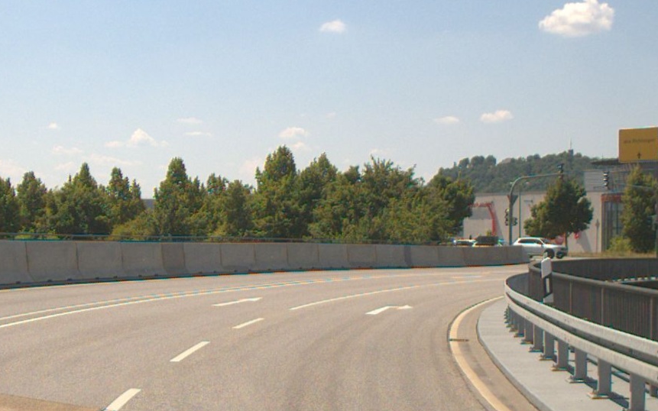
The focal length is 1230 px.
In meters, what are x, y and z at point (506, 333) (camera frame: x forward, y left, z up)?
(21.18, -2.98, -2.07)

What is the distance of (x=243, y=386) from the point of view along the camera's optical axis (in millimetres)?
13454

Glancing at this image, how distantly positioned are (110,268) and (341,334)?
19.5 m

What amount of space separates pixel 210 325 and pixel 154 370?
7.66m

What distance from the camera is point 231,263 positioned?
1971 inches

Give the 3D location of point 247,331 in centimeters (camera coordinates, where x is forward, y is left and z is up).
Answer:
(2100, 138, -204)

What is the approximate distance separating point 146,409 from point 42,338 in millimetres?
6995

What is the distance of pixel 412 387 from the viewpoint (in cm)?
1401

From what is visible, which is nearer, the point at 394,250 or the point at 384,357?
the point at 384,357

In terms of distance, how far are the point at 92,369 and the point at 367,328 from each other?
9.45 m

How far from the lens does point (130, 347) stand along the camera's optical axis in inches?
681

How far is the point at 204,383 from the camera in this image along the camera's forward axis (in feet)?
44.7

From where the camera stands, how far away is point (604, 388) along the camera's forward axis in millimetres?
12457

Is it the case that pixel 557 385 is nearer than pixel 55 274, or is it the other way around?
pixel 557 385

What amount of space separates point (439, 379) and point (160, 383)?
11.3 ft

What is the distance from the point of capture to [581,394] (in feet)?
41.6

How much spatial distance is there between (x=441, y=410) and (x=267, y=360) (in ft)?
15.5

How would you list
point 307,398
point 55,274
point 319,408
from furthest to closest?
point 55,274 → point 307,398 → point 319,408

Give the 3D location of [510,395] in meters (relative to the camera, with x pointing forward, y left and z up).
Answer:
(13.53, -1.96, -1.96)

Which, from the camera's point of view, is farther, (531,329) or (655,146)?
(655,146)

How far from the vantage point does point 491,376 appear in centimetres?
1538

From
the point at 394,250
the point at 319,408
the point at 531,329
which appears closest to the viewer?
the point at 319,408

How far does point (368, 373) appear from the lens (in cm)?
1525
